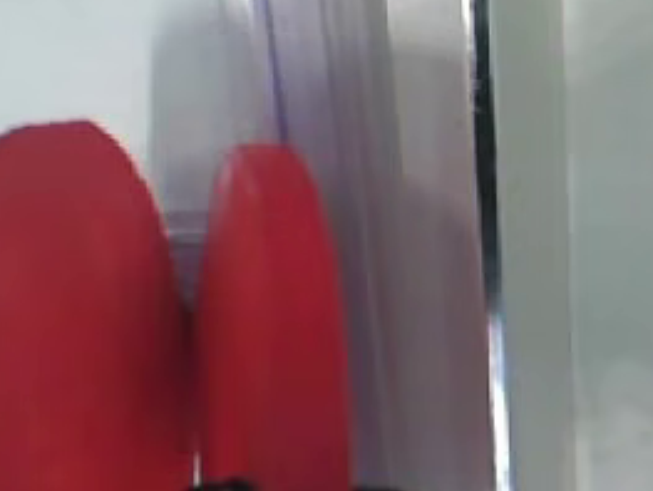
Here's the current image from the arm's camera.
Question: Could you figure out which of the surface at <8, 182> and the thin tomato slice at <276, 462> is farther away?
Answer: That's the surface at <8, 182>.

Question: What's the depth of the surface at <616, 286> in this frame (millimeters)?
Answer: 170 mm or so.

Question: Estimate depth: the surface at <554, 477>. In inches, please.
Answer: 7.2 in, roughly.

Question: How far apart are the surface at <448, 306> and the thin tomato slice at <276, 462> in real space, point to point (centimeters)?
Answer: I'd say 7.8 cm.

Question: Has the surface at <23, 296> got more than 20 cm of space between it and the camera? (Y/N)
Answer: N

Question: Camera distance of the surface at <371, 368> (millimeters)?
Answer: The surface at <371, 368> sits about 182 mm away.

